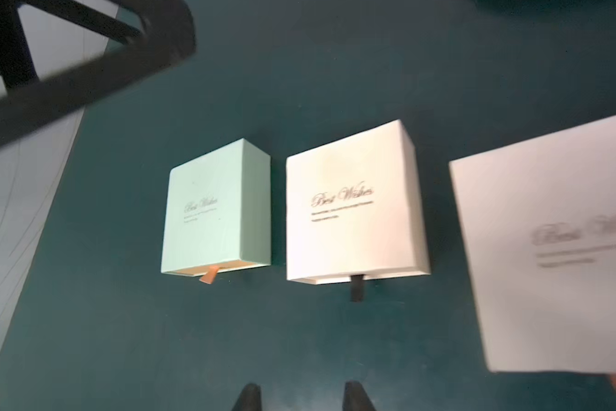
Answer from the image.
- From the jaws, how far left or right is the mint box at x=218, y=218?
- 61 millimeters left, approximately.
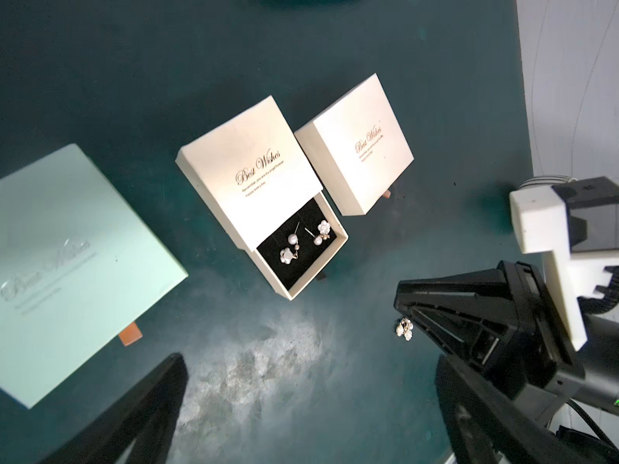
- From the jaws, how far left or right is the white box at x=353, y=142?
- 36 millimeters right, approximately.
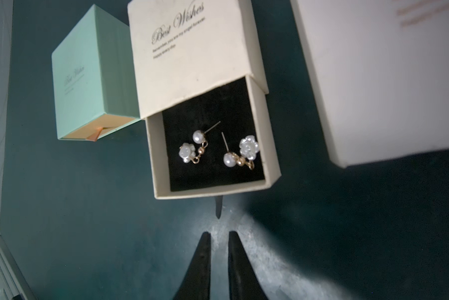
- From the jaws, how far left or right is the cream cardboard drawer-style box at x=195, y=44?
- 15 millimeters left, approximately.
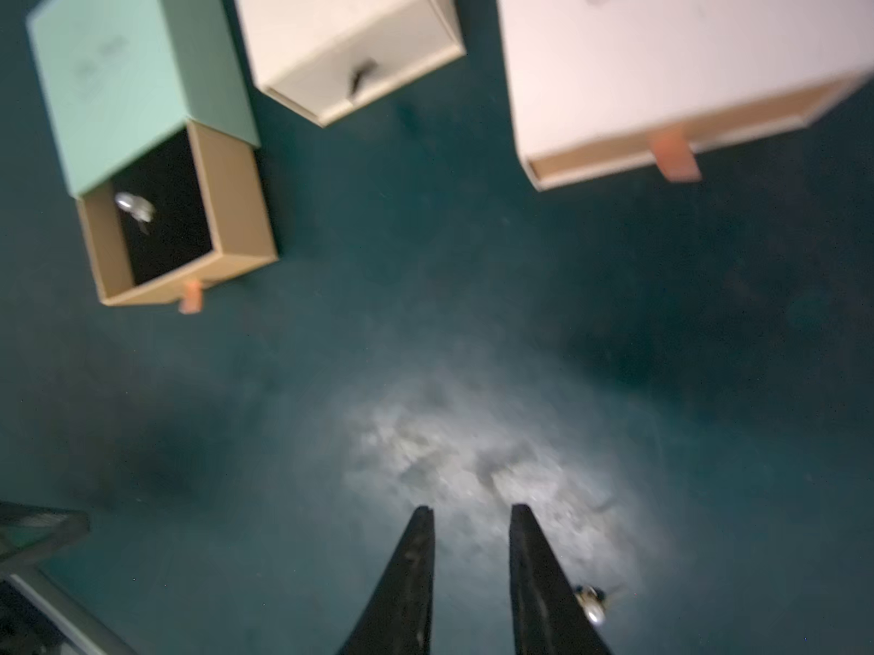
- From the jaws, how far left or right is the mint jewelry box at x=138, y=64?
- 158 millimeters left, approximately.
